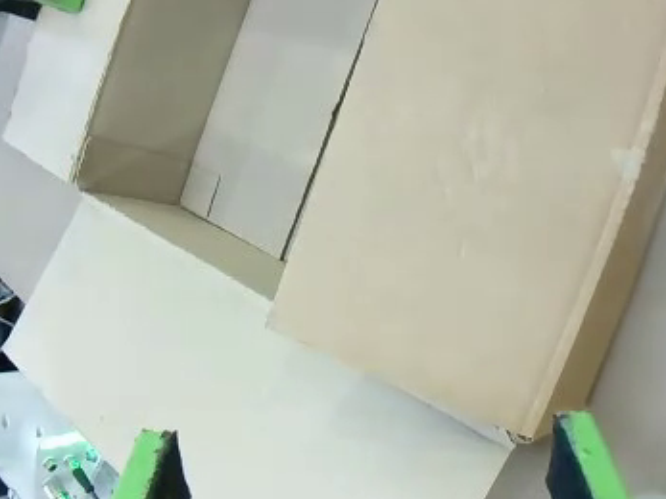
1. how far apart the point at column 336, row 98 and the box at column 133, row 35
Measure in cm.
Close to 15.2 centimetres.
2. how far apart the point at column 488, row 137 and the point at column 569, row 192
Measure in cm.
Close to 3.9 centimetres.
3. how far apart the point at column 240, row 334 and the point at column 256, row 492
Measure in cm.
Close to 8.4 centimetres.
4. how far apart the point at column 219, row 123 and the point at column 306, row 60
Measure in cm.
Close to 9.1 centimetres.
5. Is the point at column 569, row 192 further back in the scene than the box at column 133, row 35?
no
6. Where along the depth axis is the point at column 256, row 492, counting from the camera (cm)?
Maybe 32.9 centimetres.
